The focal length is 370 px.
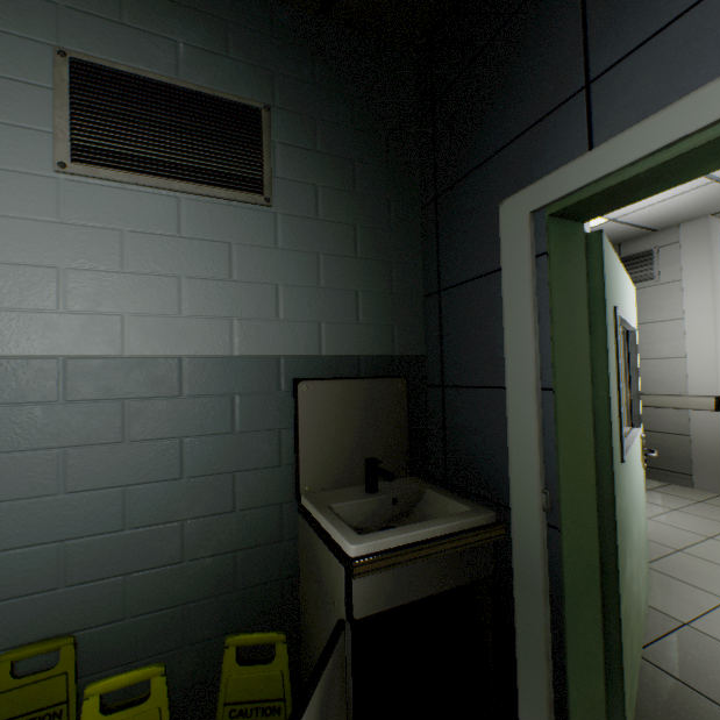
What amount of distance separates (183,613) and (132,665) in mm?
229

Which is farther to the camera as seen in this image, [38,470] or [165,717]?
[38,470]

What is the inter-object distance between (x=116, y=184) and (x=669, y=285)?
595cm

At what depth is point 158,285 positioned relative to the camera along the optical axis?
1515mm

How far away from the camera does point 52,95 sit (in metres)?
1.40

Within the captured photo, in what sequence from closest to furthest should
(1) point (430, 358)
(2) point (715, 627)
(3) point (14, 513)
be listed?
(3) point (14, 513) < (1) point (430, 358) < (2) point (715, 627)

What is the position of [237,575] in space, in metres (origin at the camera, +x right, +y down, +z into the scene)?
(-0.52, 0.92, 1.58)

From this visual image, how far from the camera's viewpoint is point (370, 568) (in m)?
1.13

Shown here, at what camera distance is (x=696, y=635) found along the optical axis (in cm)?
206

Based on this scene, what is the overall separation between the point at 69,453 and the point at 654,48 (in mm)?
2250

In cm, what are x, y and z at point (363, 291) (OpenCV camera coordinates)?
(2, -35, 189)

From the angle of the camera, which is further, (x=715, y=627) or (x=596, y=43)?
(x=715, y=627)

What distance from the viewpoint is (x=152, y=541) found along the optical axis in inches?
57.6

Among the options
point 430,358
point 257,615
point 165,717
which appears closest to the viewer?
point 165,717

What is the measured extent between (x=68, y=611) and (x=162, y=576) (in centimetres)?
30

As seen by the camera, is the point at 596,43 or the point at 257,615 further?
the point at 257,615

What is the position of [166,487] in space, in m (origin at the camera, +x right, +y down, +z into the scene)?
(-0.77, 0.51, 1.49)

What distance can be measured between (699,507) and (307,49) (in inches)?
212

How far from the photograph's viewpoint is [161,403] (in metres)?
1.50

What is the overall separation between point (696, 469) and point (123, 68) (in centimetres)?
638

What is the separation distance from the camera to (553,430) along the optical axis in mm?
1314

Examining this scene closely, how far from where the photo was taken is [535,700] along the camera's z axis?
4.46ft

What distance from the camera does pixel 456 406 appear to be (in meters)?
1.79
